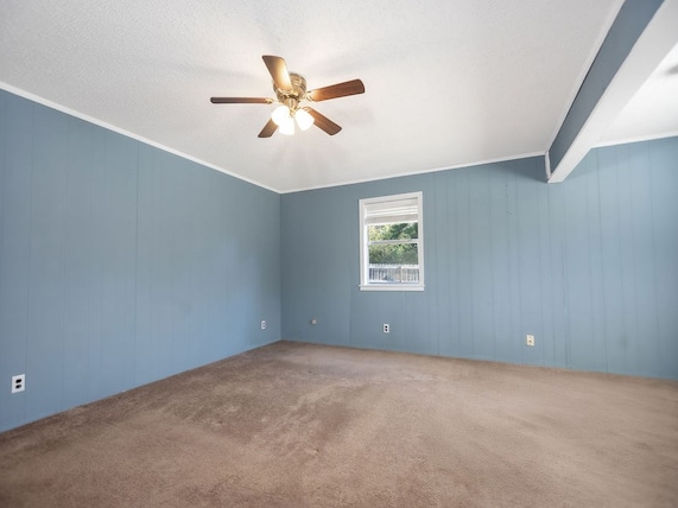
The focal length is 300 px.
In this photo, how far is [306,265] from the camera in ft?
16.2

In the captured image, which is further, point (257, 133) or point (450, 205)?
point (450, 205)

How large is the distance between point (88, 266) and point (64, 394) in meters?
1.07

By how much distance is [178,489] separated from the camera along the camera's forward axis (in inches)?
60.6

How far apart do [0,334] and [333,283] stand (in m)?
3.60

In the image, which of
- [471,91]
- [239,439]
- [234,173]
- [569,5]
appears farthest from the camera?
[234,173]

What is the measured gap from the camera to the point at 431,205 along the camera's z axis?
4191 millimetres

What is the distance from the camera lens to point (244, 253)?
4.34 metres

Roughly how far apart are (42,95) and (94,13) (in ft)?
4.12

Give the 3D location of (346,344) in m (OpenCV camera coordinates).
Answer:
(0.09, 1.41, 4.60)

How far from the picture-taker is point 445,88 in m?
2.32

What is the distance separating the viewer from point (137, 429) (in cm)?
212

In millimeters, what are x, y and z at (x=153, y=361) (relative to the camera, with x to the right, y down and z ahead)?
(-1974, 1139, 3050)

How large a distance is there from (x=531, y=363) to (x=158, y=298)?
4.36 metres

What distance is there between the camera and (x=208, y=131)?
9.54ft

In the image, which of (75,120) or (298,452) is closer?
(298,452)

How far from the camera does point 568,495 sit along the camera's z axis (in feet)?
5.14

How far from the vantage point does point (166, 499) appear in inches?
57.8

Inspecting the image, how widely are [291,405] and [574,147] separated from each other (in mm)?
3286

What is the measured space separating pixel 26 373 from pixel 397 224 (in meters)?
4.23

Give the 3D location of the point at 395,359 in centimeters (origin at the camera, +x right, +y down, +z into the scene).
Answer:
(74, 139, 394)

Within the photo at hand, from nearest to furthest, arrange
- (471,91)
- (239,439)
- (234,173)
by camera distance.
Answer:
(239,439)
(471,91)
(234,173)
